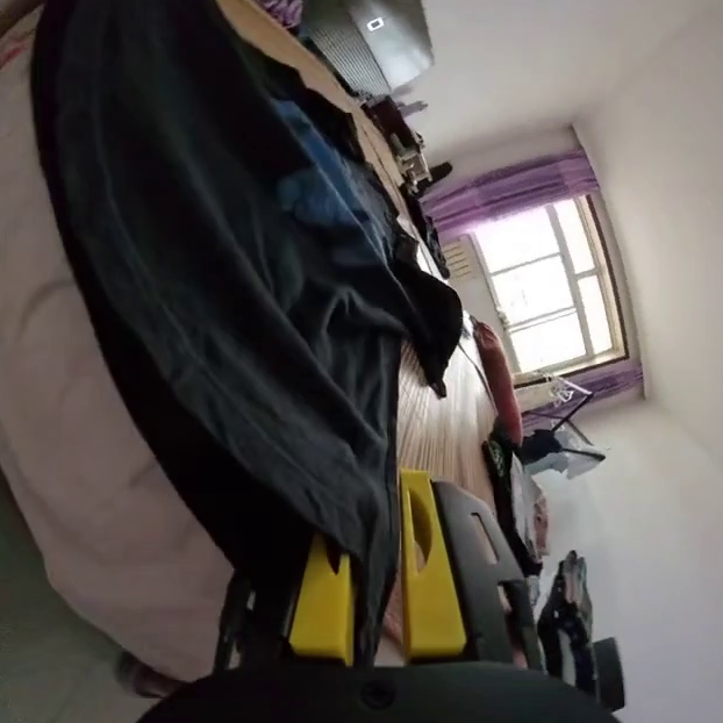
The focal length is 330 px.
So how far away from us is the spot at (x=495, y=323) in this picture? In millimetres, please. About 4687 mm from the camera.
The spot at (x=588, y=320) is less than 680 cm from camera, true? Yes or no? yes
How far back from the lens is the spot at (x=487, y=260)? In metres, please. That's 4.577 m.
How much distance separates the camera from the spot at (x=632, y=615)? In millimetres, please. Approximately 1666 mm.
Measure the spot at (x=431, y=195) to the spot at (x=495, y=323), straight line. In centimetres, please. My estimate is 204.0 cm.
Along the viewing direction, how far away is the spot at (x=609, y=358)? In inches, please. Somewhere near 170.1 in.
